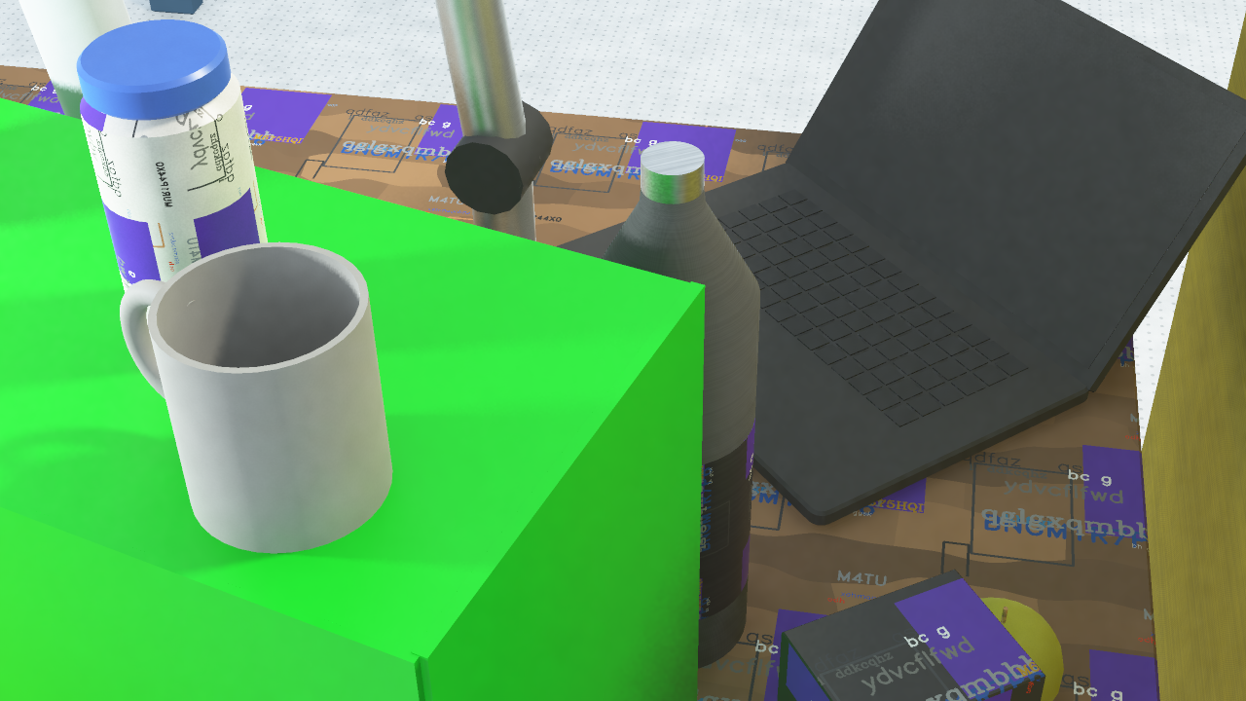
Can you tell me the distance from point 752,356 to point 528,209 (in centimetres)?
33.4

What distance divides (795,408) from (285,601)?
557 millimetres

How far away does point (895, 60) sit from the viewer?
127.8cm

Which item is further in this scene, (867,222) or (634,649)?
(867,222)

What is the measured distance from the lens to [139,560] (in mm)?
617

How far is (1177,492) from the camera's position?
1.342 metres

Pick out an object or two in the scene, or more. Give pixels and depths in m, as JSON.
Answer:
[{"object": "mug", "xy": [273, 423], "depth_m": 0.580}]

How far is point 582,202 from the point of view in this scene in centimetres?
132.0

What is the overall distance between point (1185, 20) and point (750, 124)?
828 millimetres

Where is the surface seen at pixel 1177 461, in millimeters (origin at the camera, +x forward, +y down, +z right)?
(1356, 90, 448)

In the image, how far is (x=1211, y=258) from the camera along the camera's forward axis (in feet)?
4.275

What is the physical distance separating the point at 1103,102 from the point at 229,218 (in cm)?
68.5

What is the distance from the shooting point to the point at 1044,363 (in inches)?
44.66

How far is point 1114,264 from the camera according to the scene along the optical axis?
1.116 m

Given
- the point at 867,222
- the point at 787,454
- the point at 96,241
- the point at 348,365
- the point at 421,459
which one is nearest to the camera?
the point at 348,365

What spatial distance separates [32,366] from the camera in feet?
2.320

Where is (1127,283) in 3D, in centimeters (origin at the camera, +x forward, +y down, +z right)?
(110.6, -4.4, 33.3)

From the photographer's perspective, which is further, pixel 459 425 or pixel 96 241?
pixel 96 241
